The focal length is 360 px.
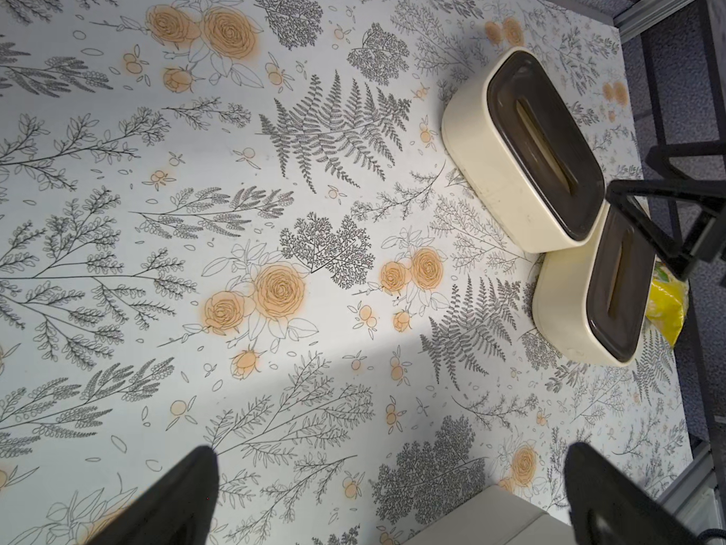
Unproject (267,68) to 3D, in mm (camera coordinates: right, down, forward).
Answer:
(-78, -158, 296)

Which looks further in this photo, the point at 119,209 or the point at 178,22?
the point at 178,22

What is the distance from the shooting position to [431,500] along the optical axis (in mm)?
336

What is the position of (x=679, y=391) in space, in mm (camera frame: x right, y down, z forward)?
(532, 187, 572)

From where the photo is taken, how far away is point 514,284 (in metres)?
0.410

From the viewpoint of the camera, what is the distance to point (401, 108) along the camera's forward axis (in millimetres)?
355

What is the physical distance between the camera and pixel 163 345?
25.1cm

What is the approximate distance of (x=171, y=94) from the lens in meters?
0.263

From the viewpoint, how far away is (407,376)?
33.4 centimetres

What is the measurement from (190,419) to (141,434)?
1.09 inches

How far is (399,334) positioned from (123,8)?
0.313 metres

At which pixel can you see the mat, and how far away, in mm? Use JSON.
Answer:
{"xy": [93, 217], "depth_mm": 238}

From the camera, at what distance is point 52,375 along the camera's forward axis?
0.225 metres

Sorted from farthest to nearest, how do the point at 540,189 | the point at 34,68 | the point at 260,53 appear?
the point at 540,189
the point at 260,53
the point at 34,68

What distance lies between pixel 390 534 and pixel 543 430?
21.4 cm

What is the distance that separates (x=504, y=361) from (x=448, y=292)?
104 millimetres

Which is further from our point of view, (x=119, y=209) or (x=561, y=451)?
(x=561, y=451)

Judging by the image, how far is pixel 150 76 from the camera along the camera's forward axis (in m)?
0.258
